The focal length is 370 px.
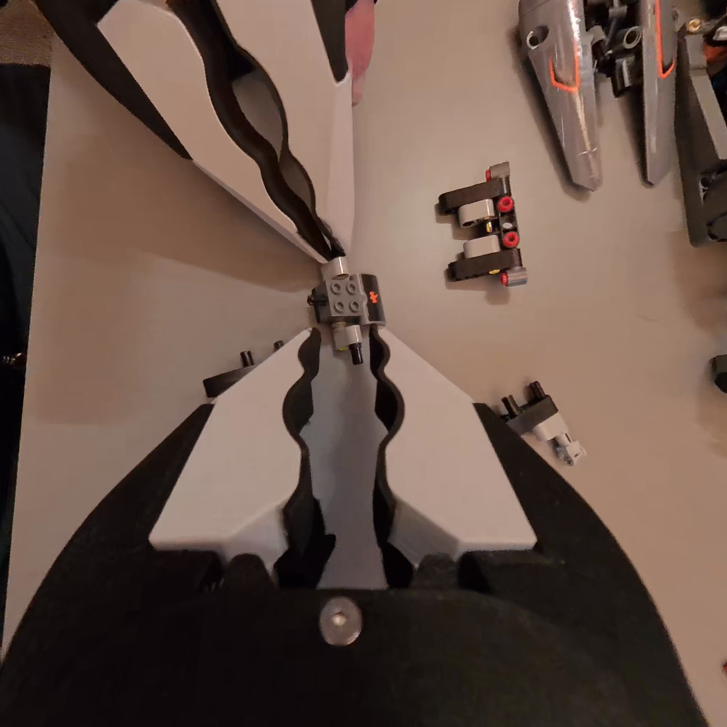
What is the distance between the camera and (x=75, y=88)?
183 millimetres

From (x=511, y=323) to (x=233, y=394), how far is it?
0.14 m

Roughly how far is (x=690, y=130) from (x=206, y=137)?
8.43 inches

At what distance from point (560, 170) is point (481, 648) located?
205mm

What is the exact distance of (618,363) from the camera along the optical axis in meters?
0.18

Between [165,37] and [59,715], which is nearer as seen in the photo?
[59,715]

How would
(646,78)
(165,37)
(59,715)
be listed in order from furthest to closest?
(646,78) > (165,37) > (59,715)

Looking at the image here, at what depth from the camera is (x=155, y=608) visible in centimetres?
5.2

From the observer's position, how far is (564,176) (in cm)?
18.4

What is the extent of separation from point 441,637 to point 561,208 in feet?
0.64

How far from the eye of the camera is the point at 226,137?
12.5 centimetres

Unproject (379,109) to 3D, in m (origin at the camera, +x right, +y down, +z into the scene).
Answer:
(0.008, -0.127, 0.186)

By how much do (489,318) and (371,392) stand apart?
0.07m

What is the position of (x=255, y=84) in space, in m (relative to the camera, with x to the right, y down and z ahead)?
(-0.055, -0.141, 0.185)

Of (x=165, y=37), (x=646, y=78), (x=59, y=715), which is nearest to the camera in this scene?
(x=59, y=715)

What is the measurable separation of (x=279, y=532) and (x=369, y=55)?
0.17 meters

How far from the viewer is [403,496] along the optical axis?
0.233 feet

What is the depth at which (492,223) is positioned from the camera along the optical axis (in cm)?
17.3

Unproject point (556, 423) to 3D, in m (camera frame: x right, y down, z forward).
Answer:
(0.084, 0.026, 0.165)

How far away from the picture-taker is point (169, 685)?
0.04 metres

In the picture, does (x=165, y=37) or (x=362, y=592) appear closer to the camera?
(x=362, y=592)

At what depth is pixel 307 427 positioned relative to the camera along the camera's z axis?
0.17 meters

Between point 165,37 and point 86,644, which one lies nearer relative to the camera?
point 86,644
